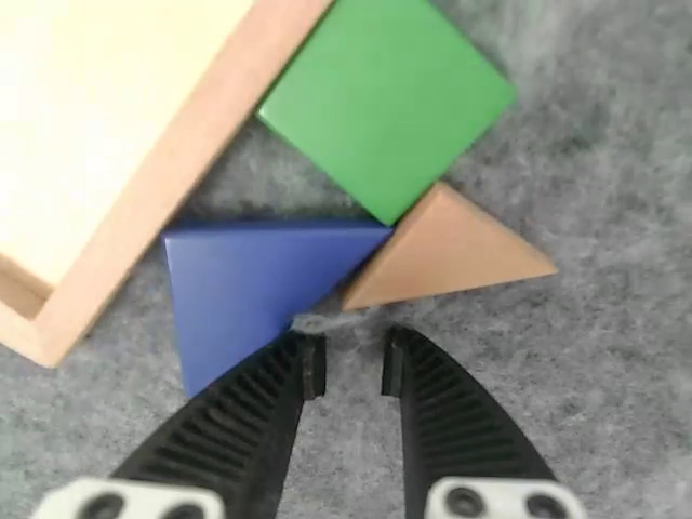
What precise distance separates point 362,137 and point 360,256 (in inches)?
1.10

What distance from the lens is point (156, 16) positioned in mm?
98

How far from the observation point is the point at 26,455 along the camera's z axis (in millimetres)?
140

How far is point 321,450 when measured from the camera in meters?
0.145

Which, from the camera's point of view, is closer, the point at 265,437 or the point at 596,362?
the point at 265,437

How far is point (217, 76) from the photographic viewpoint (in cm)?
9.8

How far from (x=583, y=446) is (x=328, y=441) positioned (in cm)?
7.4

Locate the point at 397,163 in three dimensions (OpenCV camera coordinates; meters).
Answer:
(0.009, -0.021, 0.106)

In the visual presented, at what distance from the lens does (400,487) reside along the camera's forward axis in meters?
0.153

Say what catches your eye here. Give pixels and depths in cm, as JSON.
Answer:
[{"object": "dark blue triangle", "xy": [253, 288], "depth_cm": 11.8}, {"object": "green square", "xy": [385, 104], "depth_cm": 10.2}, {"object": "tan triangle", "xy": [449, 254], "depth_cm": 11.3}]

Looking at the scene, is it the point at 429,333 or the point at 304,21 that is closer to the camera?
the point at 304,21

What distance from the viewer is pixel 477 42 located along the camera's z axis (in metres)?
0.105

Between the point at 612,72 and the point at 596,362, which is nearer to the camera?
the point at 612,72

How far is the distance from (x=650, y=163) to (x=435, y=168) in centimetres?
5.2

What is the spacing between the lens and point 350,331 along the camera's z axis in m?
0.132

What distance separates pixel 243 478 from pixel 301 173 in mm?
66

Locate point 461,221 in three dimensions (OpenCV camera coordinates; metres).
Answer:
(0.023, -0.009, 0.108)

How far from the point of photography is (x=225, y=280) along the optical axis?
11.6 cm
